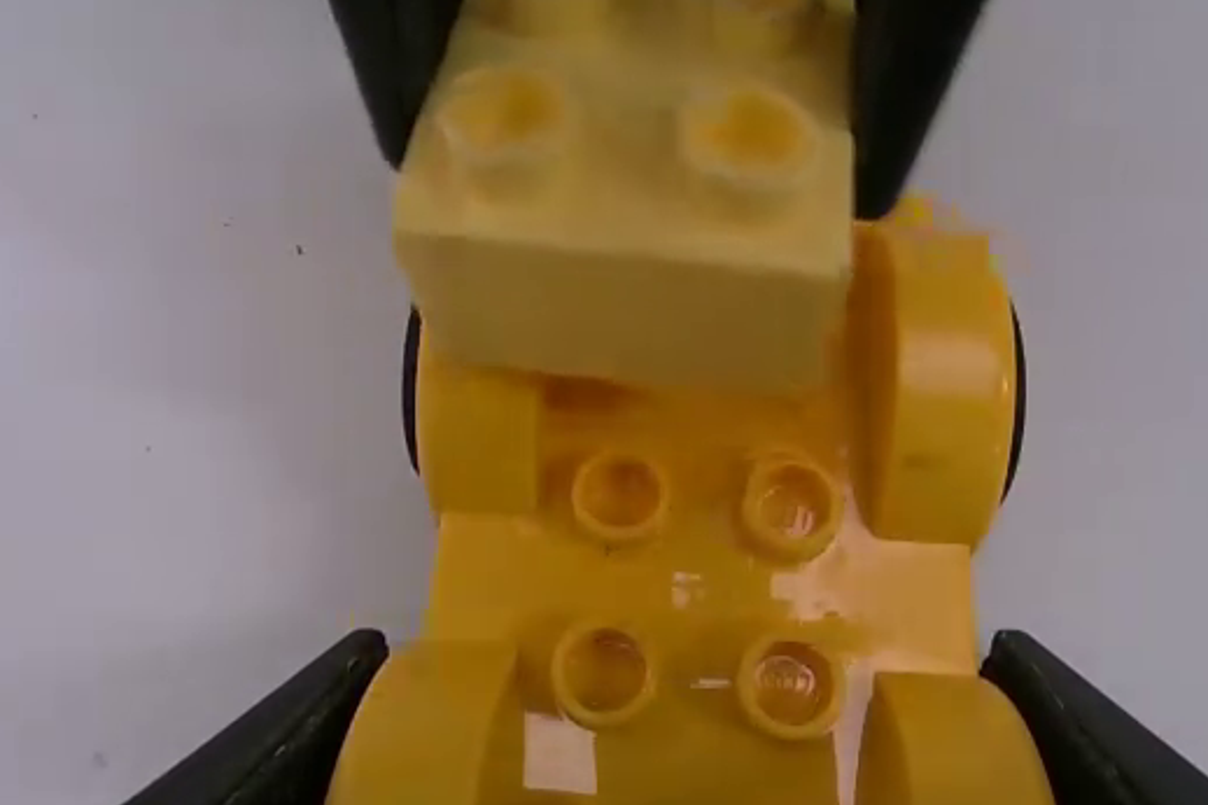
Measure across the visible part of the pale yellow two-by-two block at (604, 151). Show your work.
Physical span ≈ 3.2 cm
Endpoints: (414, 134), (851, 175)
Apparent span = √((851 − 414)² + (175 − 134)²) = 439 px
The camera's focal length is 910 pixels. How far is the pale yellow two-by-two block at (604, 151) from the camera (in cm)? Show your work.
Depth = focal length × physical span ÷ apparent span = 910 × 3.2 ÷ 439 = 6.6 cm
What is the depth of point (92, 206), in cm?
12.2
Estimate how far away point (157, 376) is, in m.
0.112
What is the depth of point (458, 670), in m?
0.076
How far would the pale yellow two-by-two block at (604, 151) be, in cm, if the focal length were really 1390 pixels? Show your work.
Depth = focal length × physical span ÷ apparent span = 1390 × 3.2 ÷ 439 = 10.1 cm
